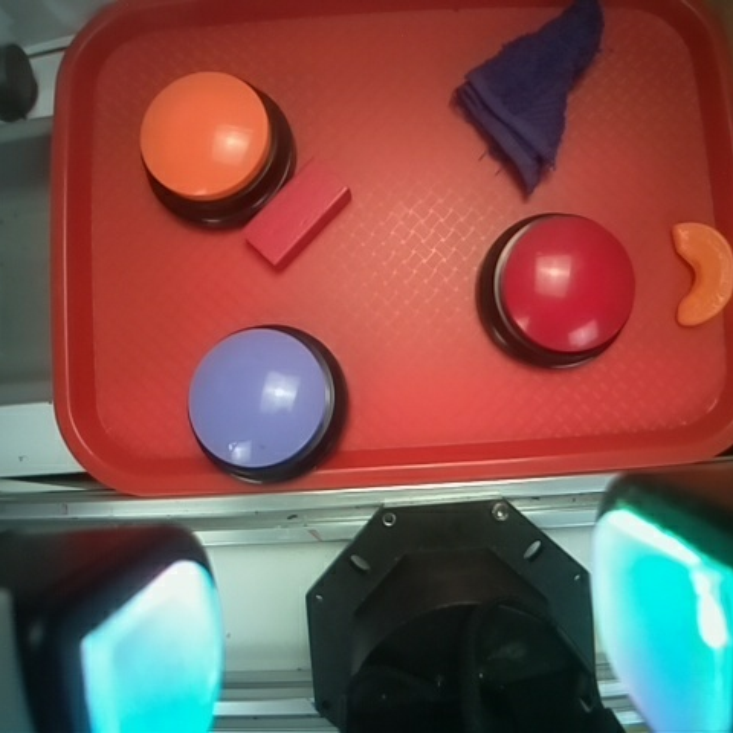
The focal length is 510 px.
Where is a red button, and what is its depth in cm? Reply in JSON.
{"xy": [562, 286], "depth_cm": 26.2}
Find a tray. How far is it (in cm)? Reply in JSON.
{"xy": [403, 429], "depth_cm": 29.3}
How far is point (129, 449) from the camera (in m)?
0.286
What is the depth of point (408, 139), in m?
0.299
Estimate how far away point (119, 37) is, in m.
0.293
